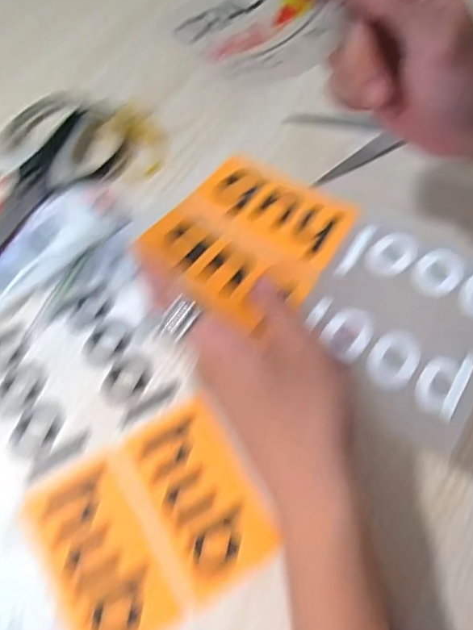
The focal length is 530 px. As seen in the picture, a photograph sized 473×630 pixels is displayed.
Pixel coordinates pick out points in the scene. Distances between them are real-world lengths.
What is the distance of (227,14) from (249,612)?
0.296 meters

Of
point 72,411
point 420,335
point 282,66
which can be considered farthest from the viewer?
point 72,411

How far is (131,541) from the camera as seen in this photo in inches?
11.76

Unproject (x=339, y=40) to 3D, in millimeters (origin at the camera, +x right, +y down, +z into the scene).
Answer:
(49, -131, 242)

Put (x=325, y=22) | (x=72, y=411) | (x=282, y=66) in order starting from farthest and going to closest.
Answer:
(x=72, y=411), (x=282, y=66), (x=325, y=22)

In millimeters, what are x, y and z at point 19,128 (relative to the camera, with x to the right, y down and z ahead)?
(-166, -145, 412)

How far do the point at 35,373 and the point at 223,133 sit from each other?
23.6 cm

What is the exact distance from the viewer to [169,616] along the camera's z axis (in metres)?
0.284

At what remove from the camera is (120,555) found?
29.6 centimetres

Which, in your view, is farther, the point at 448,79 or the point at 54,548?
the point at 54,548

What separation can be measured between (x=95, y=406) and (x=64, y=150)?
197mm

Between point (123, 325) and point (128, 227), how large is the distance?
0.241 ft

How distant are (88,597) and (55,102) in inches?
13.50

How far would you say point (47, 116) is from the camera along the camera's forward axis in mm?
414

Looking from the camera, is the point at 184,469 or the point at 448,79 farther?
the point at 184,469

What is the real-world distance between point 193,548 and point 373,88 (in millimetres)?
255

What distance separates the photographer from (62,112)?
0.414 m

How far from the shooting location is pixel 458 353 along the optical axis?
0.285 meters

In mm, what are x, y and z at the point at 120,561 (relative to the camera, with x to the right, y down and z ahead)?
(-60, 129, 295)

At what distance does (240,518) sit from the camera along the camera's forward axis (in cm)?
30.2

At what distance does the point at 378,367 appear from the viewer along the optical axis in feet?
0.931

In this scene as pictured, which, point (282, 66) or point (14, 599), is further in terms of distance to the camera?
point (14, 599)

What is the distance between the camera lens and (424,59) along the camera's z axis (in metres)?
0.235
